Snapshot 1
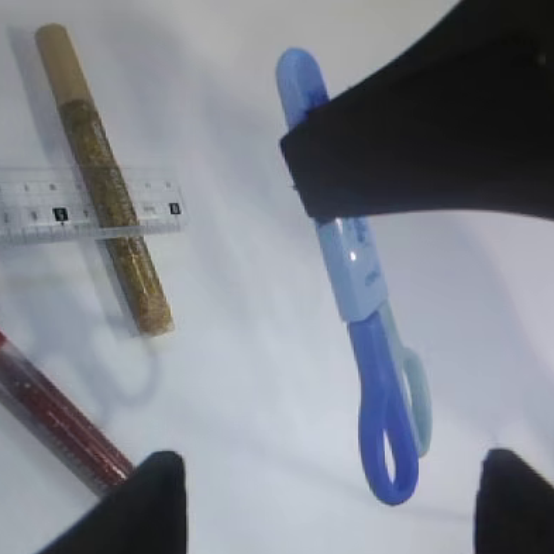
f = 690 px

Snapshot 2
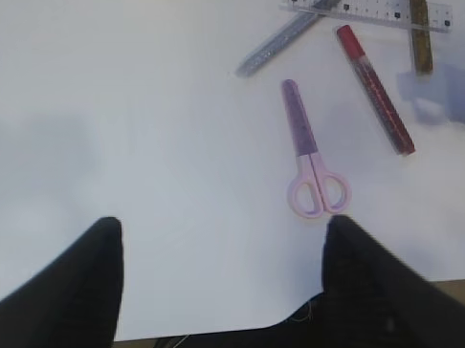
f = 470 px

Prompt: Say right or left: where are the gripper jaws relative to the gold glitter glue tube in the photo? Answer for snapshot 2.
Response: left

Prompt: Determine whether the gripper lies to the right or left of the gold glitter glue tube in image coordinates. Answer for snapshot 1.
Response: right

